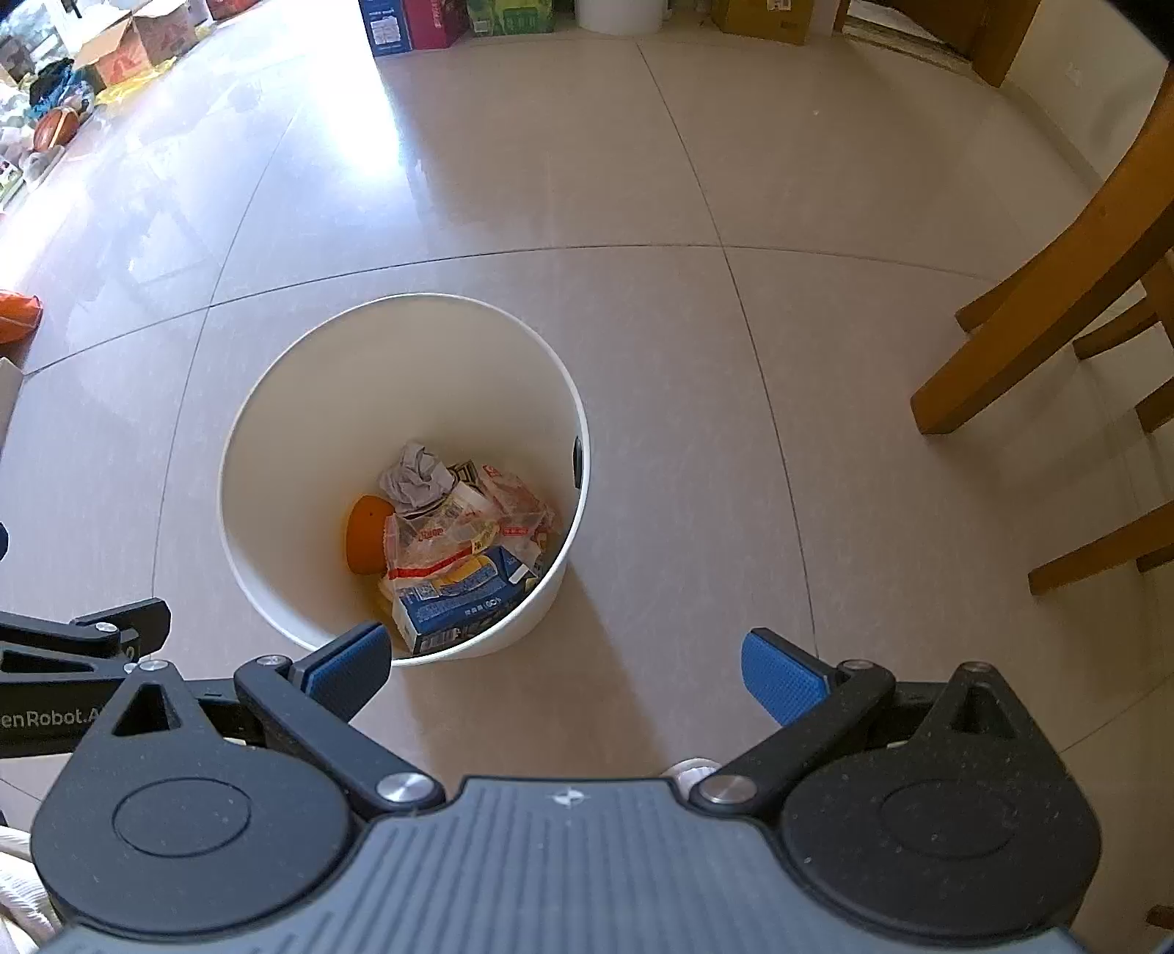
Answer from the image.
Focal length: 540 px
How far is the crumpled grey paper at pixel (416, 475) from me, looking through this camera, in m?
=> Somewhere near 0.435 m.
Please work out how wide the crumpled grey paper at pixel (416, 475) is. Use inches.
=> Around 2.2 in, I'd say.
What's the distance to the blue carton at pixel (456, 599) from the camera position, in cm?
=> Roughly 39.2 cm from the viewpoint.
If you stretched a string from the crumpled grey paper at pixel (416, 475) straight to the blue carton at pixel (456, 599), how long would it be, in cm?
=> The distance is about 11.2 cm.
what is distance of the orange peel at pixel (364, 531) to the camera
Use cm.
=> Looks like 43.3 cm.
